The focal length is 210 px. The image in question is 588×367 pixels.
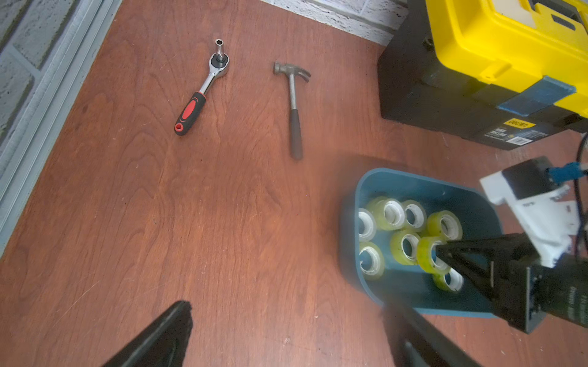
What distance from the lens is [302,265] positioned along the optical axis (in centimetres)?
28.8

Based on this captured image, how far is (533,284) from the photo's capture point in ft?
0.626

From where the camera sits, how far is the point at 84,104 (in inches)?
10.92

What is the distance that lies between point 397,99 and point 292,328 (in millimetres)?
370

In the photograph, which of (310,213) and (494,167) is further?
(494,167)

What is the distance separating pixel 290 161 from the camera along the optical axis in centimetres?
32.7

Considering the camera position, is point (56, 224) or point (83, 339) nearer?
point (83, 339)

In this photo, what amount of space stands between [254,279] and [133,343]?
0.210 metres

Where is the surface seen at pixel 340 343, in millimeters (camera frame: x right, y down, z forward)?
(67, 192, 272)

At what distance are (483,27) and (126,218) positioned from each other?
46.9 centimetres

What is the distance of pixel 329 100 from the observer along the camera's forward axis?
38.3cm

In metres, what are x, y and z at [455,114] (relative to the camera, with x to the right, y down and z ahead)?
(0.292, -0.122, 0.362)

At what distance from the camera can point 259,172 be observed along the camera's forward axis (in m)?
0.310

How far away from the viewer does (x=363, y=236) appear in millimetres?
301

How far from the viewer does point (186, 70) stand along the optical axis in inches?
12.87

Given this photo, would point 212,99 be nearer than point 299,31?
Yes

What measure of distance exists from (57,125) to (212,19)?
0.285m

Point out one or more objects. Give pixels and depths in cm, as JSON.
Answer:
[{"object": "ratchet wrench", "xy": [199, 95], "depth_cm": 30.2}]
